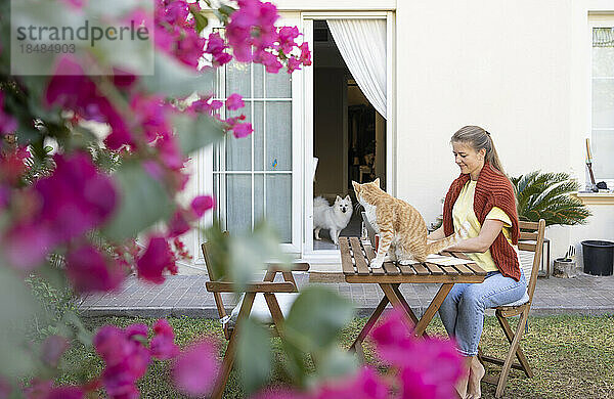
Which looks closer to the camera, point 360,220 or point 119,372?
point 119,372

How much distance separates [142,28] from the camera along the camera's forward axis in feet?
1.04

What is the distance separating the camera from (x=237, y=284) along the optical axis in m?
0.33

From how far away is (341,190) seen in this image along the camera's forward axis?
1247cm

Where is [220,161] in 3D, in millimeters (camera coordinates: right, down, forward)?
(-864, -384, 6520)

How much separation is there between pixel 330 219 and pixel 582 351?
3818 millimetres

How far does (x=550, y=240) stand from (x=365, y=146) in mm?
7295

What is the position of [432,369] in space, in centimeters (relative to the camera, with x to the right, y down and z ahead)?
(6, 8, 31)

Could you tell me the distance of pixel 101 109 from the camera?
1.00 feet

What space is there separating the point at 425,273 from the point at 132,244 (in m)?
2.69

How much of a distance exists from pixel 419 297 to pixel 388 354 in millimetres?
5362

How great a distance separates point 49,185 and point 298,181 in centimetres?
625

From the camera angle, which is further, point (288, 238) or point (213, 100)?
point (288, 238)

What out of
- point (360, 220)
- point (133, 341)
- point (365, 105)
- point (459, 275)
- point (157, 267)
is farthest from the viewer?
point (365, 105)

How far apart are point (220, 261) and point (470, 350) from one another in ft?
10.2

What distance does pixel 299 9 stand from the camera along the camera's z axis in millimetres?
6344

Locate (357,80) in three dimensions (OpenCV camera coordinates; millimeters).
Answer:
(514, -1210, 6621)

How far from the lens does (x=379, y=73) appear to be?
6.59 m

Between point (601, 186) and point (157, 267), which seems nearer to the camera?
point (157, 267)

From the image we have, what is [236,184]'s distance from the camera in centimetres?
657

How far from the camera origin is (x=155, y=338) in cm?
71

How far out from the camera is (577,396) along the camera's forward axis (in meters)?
3.51

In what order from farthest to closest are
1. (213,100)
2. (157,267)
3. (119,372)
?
1. (213,100)
2. (119,372)
3. (157,267)
